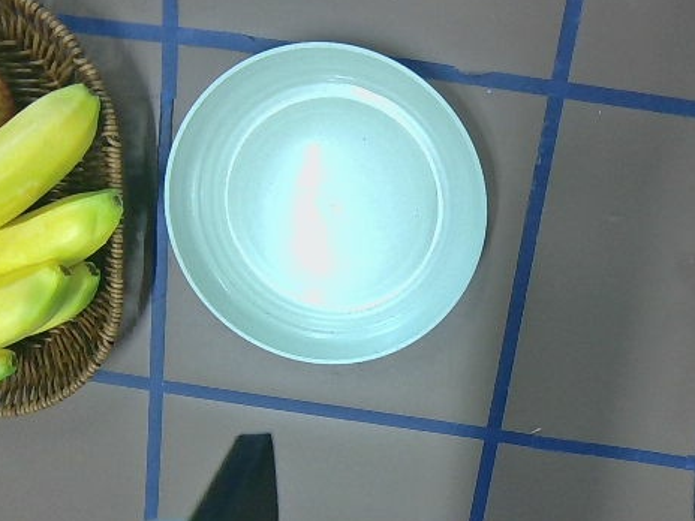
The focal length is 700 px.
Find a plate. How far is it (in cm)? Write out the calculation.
Pixel: (327, 184)
Edge pixels: (165, 202), (486, 202)
Span in the image = 486 − 165 = 321 px
Physical span ≈ 19.6 cm
Distance = focal length × physical span ÷ span in the image = 700 × 19.6 ÷ 321 = 42.7 cm
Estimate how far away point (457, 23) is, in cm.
41.8
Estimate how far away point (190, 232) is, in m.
0.439
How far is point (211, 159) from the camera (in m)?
0.431
